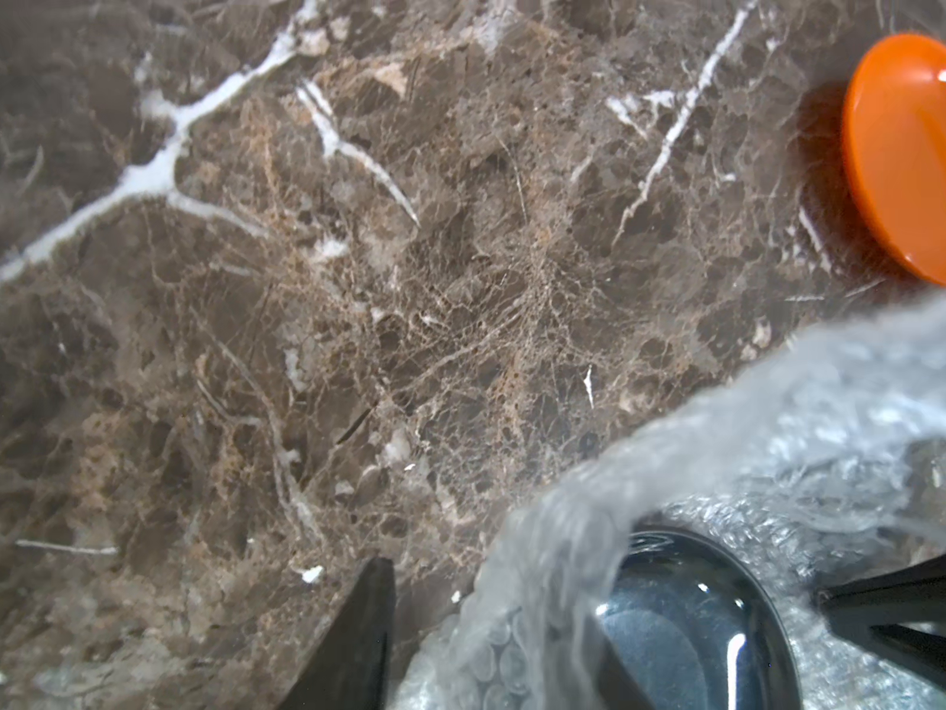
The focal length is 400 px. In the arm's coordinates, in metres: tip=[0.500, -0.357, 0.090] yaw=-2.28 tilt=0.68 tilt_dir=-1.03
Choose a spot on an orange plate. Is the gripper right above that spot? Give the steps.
Orange plate: pixel (926, 134)
Spot straight below the gripper: (421, 519)
Gap right in the image: about 0.316 m
Gap up in the image: about 0.204 m
Image right, in the arm's axes = (cos(yaw), sin(yaw)) = (cos(-2.28), sin(-2.28)) = (-0.651, -0.759)
Image up, in the arm's axes = (-sin(yaw), cos(yaw)) = (0.759, -0.651)
Move = gap right * image right + gap up * image up = 0.316 * (-0.651, -0.759) + 0.204 * (0.759, -0.651) = (-0.051, -0.373) m
Goal = tip + move = (0.500, -0.357) + (-0.051, -0.373) = (0.449, -0.730) m
Distance to move = sqrt((-0.051)^2 + (-0.373)^2) = 0.376 m
Lined up (within 0.02 m)? 0.376 >= 0.02, so no
